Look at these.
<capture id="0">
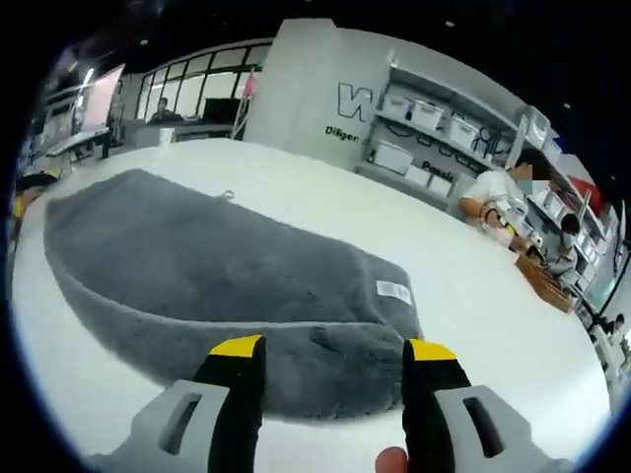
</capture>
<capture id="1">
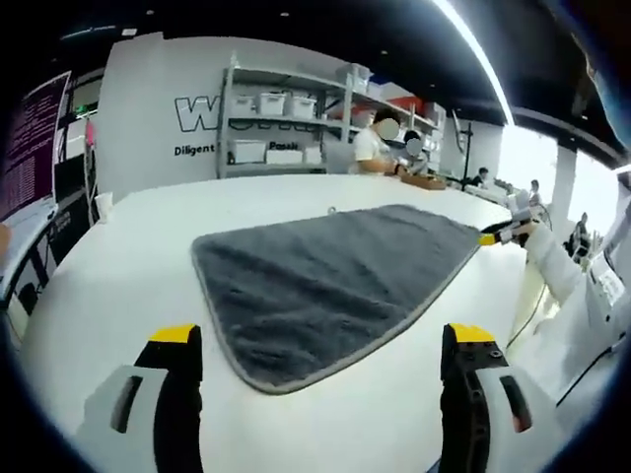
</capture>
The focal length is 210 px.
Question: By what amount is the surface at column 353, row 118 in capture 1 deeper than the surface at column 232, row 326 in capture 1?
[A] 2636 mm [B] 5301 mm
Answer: A

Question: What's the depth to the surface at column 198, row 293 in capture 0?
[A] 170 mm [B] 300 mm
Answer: A

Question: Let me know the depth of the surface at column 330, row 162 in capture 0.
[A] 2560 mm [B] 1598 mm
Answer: A

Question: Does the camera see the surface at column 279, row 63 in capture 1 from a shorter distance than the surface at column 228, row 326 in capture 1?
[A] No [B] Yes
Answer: A

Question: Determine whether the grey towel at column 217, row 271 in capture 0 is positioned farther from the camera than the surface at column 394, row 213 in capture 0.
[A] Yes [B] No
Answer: B

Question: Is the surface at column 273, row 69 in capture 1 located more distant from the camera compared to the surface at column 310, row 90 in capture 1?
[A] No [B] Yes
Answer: A

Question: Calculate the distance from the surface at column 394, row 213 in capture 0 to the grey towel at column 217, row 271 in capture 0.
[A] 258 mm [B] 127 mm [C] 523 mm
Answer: C

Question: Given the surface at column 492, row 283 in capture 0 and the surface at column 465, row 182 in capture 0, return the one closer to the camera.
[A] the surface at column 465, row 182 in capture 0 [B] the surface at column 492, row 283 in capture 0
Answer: B

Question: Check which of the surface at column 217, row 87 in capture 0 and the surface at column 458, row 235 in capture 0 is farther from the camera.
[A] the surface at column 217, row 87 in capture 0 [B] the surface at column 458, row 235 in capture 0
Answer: A

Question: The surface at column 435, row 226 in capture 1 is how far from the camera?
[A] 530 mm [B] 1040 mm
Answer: A

